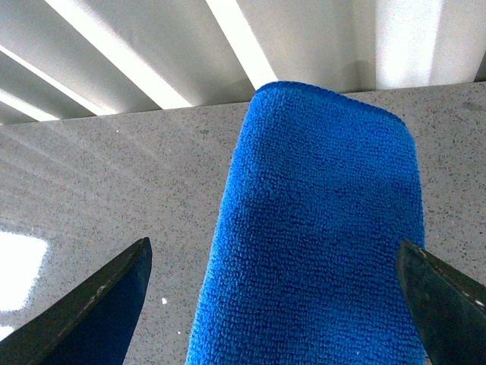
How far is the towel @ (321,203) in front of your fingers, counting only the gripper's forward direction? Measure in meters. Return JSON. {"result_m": 0.033}
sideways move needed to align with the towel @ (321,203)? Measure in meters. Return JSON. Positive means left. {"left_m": -0.025}
